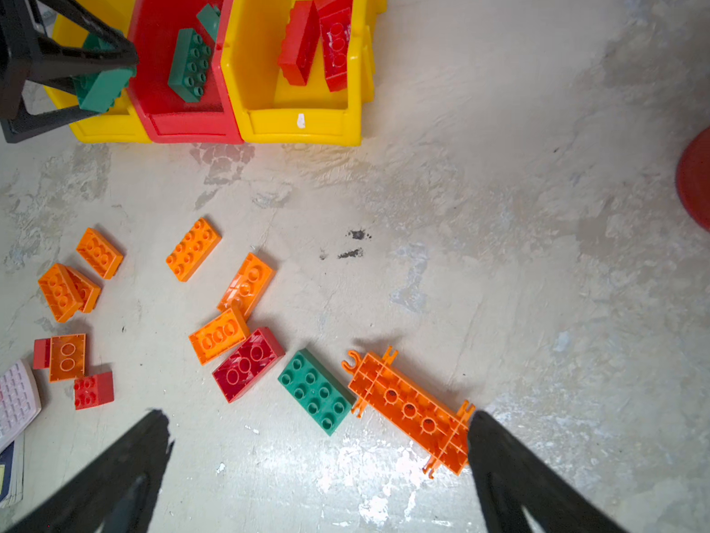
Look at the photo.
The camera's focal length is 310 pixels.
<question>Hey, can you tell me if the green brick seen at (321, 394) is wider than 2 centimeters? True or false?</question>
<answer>True</answer>
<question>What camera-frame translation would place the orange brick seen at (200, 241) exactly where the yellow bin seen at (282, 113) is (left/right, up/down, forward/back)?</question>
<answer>Right 9.4 centimeters, up 10.5 centimeters, back 5.4 centimeters</answer>
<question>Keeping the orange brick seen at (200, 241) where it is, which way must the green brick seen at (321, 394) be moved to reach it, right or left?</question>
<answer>Left</answer>
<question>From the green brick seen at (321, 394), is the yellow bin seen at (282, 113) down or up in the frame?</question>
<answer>Up</answer>
